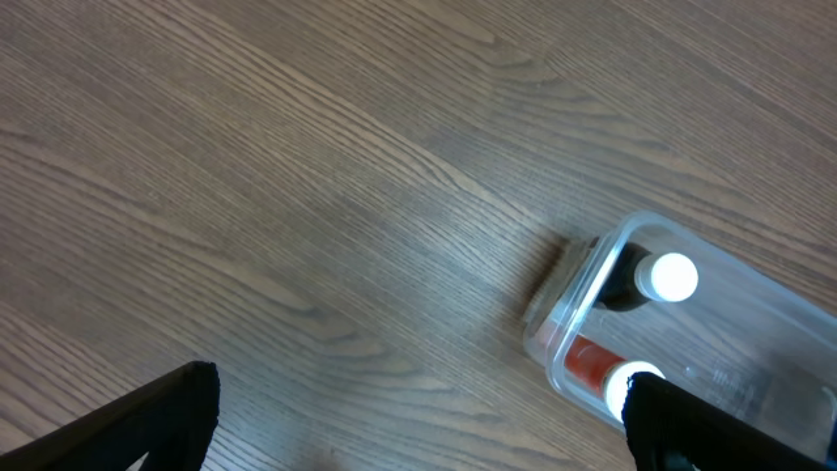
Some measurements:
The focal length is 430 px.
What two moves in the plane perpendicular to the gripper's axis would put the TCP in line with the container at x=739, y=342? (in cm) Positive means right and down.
28.6, 17.8
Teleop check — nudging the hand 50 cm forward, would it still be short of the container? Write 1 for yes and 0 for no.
0
